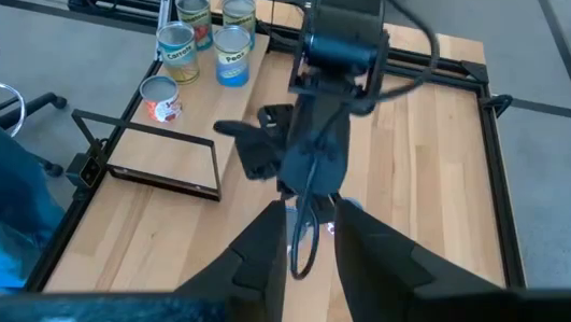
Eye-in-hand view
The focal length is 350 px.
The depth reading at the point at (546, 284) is 148.0 cm.
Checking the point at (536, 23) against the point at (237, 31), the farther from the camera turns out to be the point at (536, 23).
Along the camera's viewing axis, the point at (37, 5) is 206.8 cm out.
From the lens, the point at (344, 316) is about 53.8 cm away.
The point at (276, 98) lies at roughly 76.0 cm from the camera.
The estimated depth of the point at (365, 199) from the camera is 64.9 cm.
